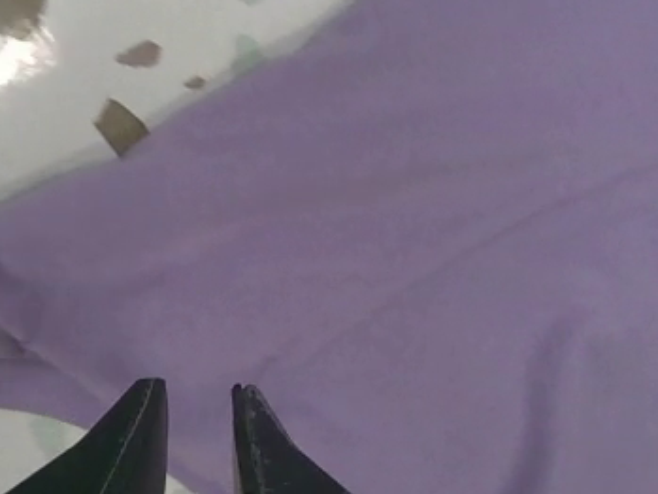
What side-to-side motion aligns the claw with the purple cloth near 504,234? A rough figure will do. right: 87 millimeters
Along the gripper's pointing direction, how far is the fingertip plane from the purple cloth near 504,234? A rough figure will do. 71 millimeters
